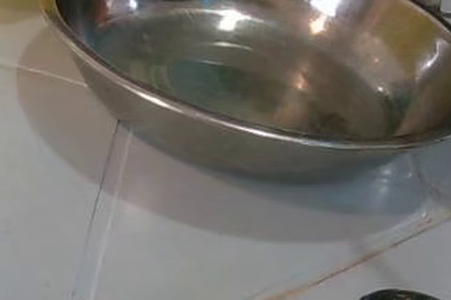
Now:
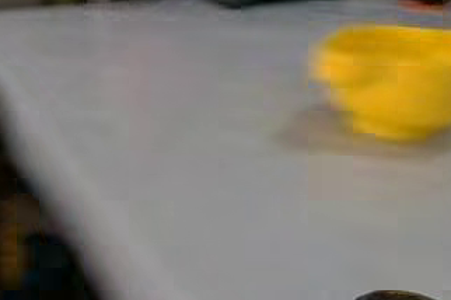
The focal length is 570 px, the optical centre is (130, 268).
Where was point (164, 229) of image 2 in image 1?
out of view
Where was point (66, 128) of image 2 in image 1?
out of view
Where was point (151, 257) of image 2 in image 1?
out of view
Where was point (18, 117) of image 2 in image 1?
out of view
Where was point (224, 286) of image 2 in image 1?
out of view
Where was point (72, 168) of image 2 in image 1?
out of view
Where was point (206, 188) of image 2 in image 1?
out of view
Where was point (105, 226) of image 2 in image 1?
out of view
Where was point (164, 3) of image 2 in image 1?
out of view
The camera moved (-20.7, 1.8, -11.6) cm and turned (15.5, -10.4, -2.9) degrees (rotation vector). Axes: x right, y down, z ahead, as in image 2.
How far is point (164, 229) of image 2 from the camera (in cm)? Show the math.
Match in image 1: out of view, so can't triangulate
Depth ≈ 32.0 cm
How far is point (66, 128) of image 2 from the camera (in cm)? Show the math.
Match in image 1: out of view, so can't triangulate
Depth ≈ 44.9 cm
